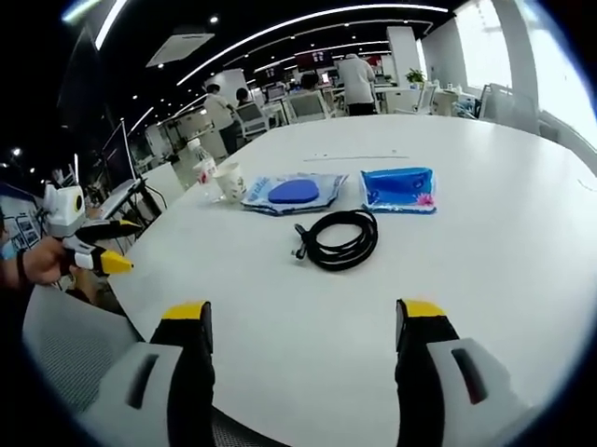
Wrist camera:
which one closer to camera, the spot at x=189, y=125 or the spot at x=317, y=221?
the spot at x=317, y=221
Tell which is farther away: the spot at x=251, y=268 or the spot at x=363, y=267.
the spot at x=251, y=268
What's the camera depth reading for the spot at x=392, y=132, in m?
0.597 m
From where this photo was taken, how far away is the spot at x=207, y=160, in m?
0.432 m
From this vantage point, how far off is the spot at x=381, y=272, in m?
0.216 m
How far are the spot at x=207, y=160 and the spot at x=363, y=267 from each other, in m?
0.423 m
